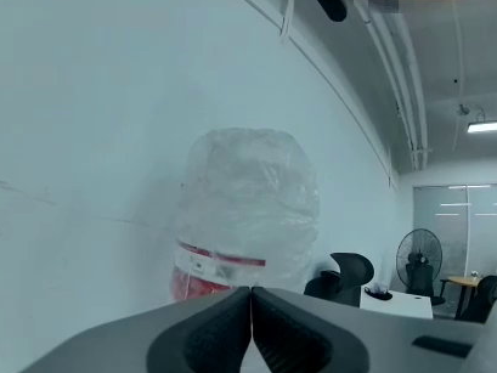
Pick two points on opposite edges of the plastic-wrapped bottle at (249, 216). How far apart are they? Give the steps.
Real size ≈ 20.7 cm
Endpoints: (178, 211), (317, 221)
Size in the image = √((317 − 178)² + (221 − 211)²) = 139 px
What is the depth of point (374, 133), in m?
1.717
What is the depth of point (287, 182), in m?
0.244
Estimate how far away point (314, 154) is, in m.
0.795
